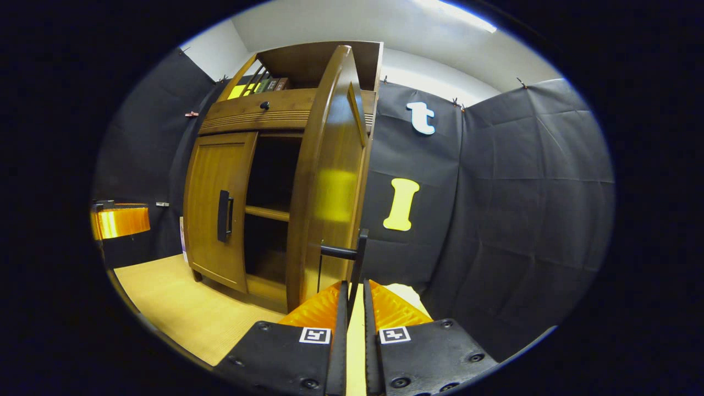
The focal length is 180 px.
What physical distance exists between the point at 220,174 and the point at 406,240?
0.957 m

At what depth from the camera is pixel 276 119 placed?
1.201ft

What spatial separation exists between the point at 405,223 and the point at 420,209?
12.4 centimetres

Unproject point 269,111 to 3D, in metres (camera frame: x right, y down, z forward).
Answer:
(-0.219, -0.269, 0.368)

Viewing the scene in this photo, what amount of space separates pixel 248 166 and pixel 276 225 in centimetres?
47.6

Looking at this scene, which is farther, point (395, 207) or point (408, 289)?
point (395, 207)

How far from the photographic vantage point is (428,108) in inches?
36.33

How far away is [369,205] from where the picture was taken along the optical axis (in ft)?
3.104

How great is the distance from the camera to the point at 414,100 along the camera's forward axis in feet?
3.024

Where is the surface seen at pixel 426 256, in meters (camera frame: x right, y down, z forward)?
(0.458, 0.383, 0.981)

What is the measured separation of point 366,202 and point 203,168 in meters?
0.777

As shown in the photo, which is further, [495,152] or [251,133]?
[495,152]

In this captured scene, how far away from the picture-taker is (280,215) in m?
0.416

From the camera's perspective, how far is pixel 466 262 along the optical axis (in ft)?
2.469

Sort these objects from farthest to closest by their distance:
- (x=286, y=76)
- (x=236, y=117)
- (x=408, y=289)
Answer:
(x=286, y=76), (x=408, y=289), (x=236, y=117)

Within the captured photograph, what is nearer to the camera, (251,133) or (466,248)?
(251,133)

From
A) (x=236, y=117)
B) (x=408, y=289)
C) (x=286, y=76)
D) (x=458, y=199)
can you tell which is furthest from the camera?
(x=458, y=199)

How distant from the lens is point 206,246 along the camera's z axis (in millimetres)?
379

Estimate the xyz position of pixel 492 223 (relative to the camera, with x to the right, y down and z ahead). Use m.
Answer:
(0.666, 0.115, 0.643)

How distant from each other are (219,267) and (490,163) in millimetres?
1246

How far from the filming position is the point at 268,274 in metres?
0.558

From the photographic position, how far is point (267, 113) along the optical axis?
368mm

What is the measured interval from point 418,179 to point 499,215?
19.60 inches
